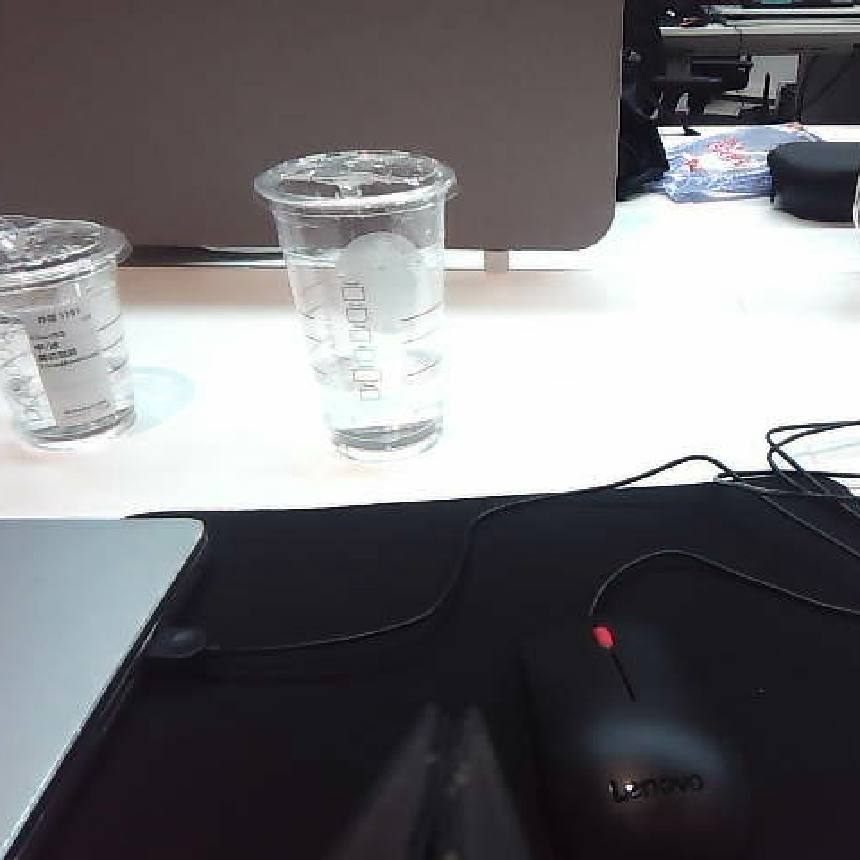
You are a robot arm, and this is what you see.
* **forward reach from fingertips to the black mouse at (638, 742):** 0.097 m.
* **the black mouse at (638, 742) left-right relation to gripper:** Right.
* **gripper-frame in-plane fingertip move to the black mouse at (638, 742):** Right by 0.039 m and down by 0.126 m.
